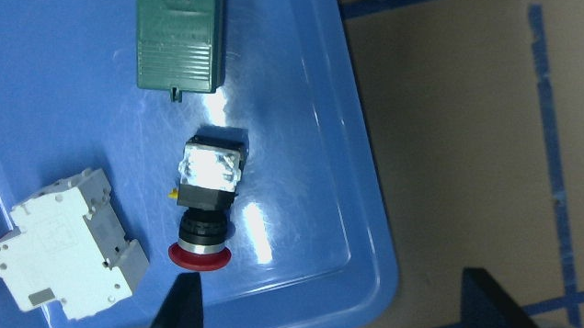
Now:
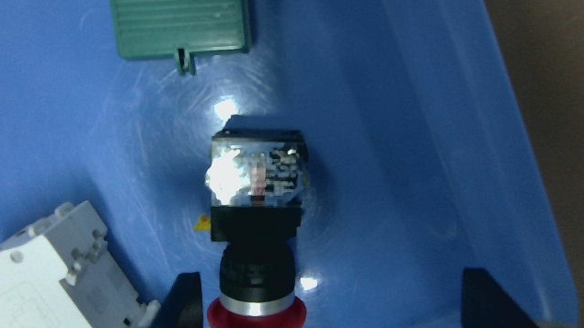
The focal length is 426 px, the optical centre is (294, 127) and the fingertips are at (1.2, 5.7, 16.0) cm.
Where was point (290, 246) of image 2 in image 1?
[226, 214]
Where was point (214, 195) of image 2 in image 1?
[183, 177]
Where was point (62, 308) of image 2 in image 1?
[82, 232]
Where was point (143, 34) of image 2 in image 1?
[153, 75]
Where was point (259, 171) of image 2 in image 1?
[213, 167]
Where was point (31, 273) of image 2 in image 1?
[66, 209]
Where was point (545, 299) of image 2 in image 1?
[378, 271]
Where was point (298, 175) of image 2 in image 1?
[235, 173]
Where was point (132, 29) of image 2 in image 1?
[147, 72]
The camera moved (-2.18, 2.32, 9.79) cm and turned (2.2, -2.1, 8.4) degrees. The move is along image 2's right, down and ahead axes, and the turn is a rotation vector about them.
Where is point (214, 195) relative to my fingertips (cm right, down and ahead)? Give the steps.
Match in image 1: (183, 177)
Lens distortion: small
Without the rotation = (183, 177) rotated by (-2.2, 2.1, -8.4) degrees = (208, 208)
Shift in y = 208 − 195 = 13 px
Pixels from centre = 208 − 127 = 81 px
Depth = (focal length × move down − pixels from centre × move ahead) / shift = (426 × 2.32 − 81 × 9.79) / 13 = (988.32 − 792.99) / 13 = 195.33 / 13 = 15.0 cm
Right of the camera = (x − centre x) × depth / focal length = (214 − 294) × 15.0 / 426 = -2.8 cm
Down from the camera = (y − centre y) × depth / focal length = (195 − 127) × 15.0 / 426 = 2.4 cm
From the fingertips = (right, down, depth) − fingertips = (-2.8, 2.4, 15.0) − (1.2, 5.7, 16.0) = (-4.0, -3.3, -1.0) cm
Would closing now pinch that exact spot? no
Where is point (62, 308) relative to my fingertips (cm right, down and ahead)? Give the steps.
Match in image 1: (82, 232)
Lens distortion: small
Without the rotation = (82, 232) rotated by (-2.2, 2.1, -8.4) degrees = (117, 276)
Shift in x = 117 − 62 = 55 px
Pixels from centre = 117 − 294 = -177 px
Depth = (focal length × move right − pixels from centre × move ahead) / shift = (426 × (-2.18) − (-177) × 9.79) / 55 = (-928.68 − (-1732.83)) / 55 = 804.15 / 55 = 14.6 cm
Right of the camera = (x − centre x) × depth / focal length = (62 − 294) × 14.6 / 426 = -8.0 cm
Down from the camera = (y − centre y) × depth / focal length = (308 − 127) × 14.6 / 426 = 6.2 cm
From the fingertips = (right, down, depth) − fingertips = (-8.0, 6.2, 14.6) − (1.2, 5.7, 16.0) = (-9.2, 0.5, -1.4) cm
Would closing now pinch that exact spot? no
